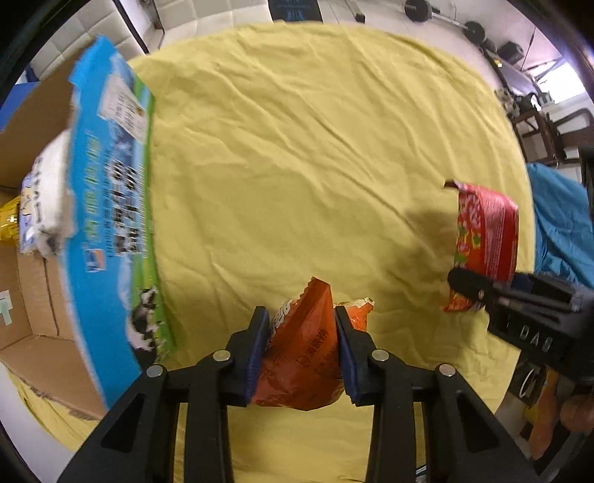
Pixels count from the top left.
Operator: Tell which is farther away: the surface at 394,116 or the surface at 241,64.
Robot: The surface at 394,116.
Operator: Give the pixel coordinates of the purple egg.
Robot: Not in frame.
Operator: The orange snack bag at 303,356 or the surface at 376,284: which one is farther away from the camera?
Robot: The surface at 376,284.
Operator: Point to a yellow cloth.
Robot: 316,148
